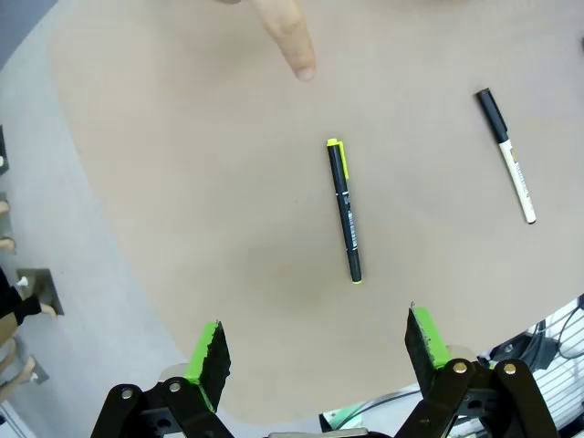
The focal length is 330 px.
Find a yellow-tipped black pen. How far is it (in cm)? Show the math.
Position in the image: (346, 210)
Opposite edges: (333, 139), (360, 282)
Size in the image = sqrt((360 - 333)**2 + (282 - 139)**2) = 146 px
Real size ~ 13.2 cm
Depth = focal length * real size / size in the image = 330 * 13.2 / 146 = 29.8 cm
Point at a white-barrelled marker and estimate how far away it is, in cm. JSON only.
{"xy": [510, 160], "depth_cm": 25.3}
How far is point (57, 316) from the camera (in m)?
1.52
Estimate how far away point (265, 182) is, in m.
0.30
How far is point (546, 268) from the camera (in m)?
0.28
